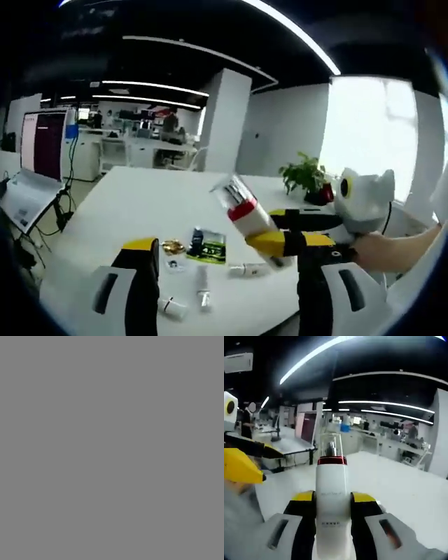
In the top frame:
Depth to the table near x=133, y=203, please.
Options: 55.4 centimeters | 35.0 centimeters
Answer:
55.4 centimeters
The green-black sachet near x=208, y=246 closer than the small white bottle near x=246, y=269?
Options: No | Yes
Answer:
No
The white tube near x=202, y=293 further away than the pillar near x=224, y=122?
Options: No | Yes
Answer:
No
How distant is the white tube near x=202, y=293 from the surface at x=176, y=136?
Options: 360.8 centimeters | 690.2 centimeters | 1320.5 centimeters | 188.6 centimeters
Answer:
360.8 centimeters
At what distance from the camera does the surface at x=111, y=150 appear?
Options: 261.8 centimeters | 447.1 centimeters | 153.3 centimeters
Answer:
153.3 centimeters
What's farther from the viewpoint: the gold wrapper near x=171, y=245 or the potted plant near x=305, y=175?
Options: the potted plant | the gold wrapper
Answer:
the potted plant
